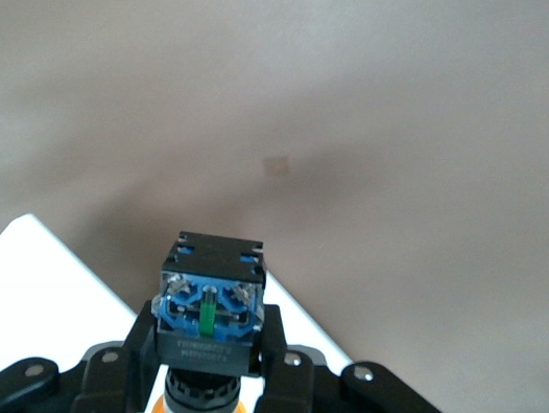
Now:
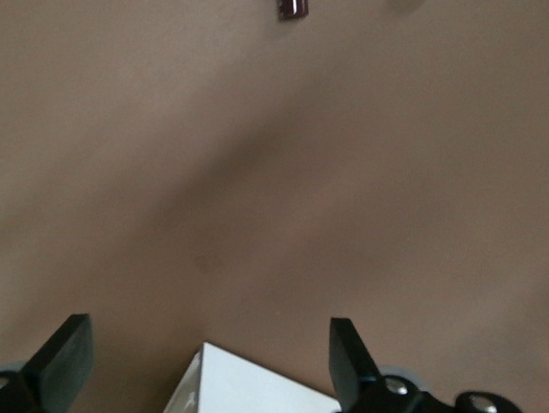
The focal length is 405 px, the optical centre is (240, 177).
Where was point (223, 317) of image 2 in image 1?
[265, 227]
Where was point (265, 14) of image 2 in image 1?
out of view
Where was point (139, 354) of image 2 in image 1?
[171, 231]
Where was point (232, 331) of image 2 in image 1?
[267, 245]
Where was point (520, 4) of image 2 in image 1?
out of view
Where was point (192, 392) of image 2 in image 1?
hidden
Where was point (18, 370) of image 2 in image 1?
on the gripper
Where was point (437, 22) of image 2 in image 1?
out of view
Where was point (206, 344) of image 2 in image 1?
hidden
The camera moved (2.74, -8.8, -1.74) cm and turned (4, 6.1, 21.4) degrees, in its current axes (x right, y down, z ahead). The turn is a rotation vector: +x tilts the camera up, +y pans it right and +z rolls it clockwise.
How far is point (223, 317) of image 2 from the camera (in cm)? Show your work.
Match in image 1: (265, 227)
Lens distortion: small
Corrected for the turn = (265, 227) rotated by (-4, -6.1, -21.4) degrees = (245, 250)
Parallax in y = 250 - 317 = -67 px
Pixels from centre = 250 - 177 = 73 px
Depth = (focal length · move down - pixels from centre · move ahead) / parallax = (405 · (-8.8) - 73 · (-1.74)) / (-67) = (-3564 - (-127.02)) / (-67) = -3436.98 / (-67) = 51.3 cm
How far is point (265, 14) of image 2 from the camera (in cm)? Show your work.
Match in image 1: out of view, so can't triangulate
Estimated depth ≈ 42.8 cm
